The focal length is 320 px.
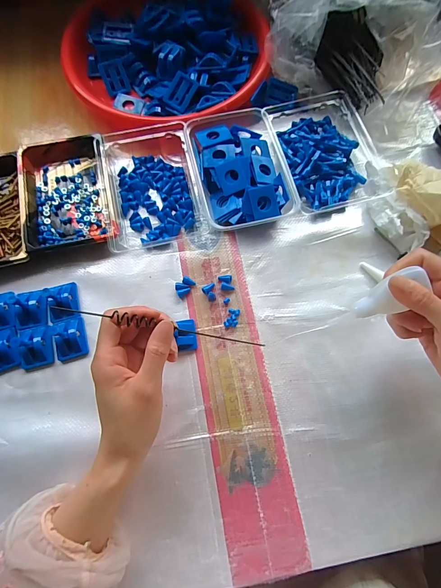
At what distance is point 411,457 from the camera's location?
0.326 m

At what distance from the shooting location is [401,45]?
0.438 meters

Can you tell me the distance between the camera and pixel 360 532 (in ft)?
0.998

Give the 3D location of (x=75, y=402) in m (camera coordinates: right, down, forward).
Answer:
(-0.156, 0.117, 0.348)

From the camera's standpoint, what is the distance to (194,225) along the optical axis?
41.4 centimetres

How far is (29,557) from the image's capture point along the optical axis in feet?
0.774

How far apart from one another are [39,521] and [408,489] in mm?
339

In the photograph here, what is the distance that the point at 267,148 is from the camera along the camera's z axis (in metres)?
0.424

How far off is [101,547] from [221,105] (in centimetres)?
51.1

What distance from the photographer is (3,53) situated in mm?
525

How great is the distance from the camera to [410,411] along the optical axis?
1.111ft

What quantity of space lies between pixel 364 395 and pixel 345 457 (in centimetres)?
6.6

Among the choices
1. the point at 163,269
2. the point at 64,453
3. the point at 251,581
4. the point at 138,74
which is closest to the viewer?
the point at 251,581

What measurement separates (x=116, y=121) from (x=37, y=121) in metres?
0.122

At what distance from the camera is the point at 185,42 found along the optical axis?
18.37 inches

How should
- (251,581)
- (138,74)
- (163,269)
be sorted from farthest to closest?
1. (138,74)
2. (163,269)
3. (251,581)

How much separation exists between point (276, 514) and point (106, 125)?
0.534 meters

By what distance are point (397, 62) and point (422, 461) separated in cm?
50.9

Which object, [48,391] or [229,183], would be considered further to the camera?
[229,183]

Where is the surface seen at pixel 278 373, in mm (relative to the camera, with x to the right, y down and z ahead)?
(64, 88, 354)

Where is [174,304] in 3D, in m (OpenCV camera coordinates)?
(-0.054, 0.013, 0.381)

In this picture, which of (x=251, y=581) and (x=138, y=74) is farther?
(x=138, y=74)

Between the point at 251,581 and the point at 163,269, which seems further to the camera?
the point at 163,269
